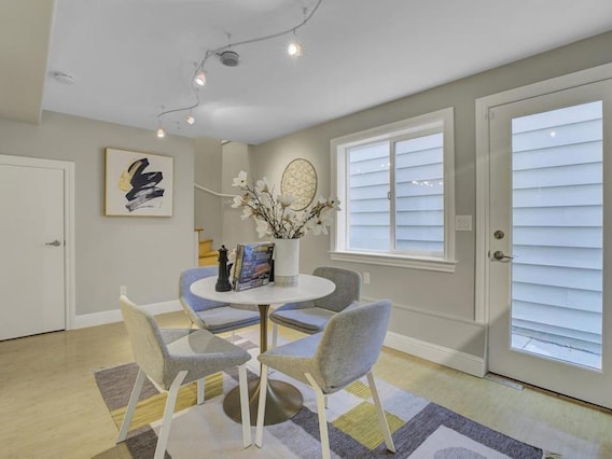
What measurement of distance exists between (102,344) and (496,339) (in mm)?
3293

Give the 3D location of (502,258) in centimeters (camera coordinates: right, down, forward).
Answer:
(139, 20, 236)

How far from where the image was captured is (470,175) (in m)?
2.52

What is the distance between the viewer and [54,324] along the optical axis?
3188mm

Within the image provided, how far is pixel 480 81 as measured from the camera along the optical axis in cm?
246

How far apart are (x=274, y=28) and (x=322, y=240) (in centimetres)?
225

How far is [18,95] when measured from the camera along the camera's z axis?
238cm

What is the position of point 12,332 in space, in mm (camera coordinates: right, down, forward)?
(-2820, 988, 2981)

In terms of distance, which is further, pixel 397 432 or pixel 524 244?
pixel 524 244

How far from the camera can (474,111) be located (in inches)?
97.9

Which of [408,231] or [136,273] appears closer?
[408,231]

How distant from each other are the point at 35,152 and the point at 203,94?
1.86m

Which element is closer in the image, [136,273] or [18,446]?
[18,446]

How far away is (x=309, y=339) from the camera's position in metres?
1.69

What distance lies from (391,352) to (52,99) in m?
3.75

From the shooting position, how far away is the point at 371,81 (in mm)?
2549

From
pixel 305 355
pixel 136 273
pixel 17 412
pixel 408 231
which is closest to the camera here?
pixel 305 355

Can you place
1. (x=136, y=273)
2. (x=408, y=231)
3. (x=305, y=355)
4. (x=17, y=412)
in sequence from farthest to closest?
(x=136, y=273) → (x=408, y=231) → (x=17, y=412) → (x=305, y=355)

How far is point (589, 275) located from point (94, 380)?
3.34m

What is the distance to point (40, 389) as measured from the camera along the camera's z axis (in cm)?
212

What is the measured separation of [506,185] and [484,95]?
70cm

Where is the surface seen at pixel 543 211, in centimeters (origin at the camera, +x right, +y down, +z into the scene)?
(156, -12, 221)

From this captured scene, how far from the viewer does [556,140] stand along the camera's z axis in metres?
2.16
